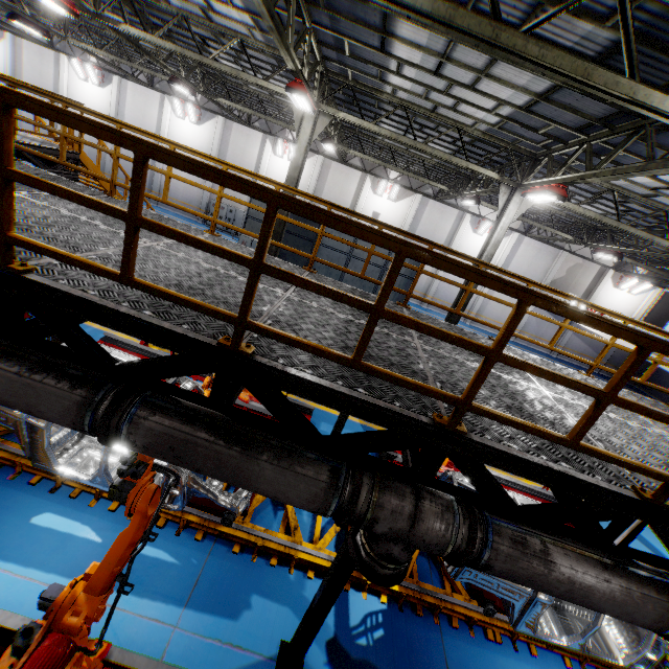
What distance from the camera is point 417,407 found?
10.2 feet

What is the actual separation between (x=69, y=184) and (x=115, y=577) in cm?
641

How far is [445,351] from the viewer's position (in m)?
4.93

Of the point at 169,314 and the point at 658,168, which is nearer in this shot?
the point at 169,314

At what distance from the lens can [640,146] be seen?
8.09 meters

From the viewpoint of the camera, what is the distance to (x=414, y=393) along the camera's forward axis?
333 cm

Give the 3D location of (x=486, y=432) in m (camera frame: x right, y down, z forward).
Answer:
(1.42, 0.91, 3.12)

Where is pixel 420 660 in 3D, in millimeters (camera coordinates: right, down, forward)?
(1298, 4901, 5035)

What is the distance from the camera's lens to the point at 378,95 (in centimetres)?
1095

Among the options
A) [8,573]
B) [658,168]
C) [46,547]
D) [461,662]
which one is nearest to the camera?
[8,573]

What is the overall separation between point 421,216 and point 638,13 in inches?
881

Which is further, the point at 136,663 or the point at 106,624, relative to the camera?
the point at 136,663

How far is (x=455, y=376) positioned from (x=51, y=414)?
157 inches

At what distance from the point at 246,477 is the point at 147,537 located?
6.19 feet

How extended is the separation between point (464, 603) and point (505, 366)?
4205 millimetres

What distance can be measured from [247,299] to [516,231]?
28673mm

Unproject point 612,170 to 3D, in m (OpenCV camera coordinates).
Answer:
(5.97, -3.52, 7.19)

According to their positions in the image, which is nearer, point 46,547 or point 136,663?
point 136,663

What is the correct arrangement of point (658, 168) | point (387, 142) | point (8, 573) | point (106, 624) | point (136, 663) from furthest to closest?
point (387, 142), point (658, 168), point (8, 573), point (136, 663), point (106, 624)

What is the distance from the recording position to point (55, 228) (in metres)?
3.95

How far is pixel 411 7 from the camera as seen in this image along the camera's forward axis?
13.8 ft

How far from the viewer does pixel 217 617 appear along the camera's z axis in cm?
465

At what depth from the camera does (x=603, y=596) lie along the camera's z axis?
2.71 metres
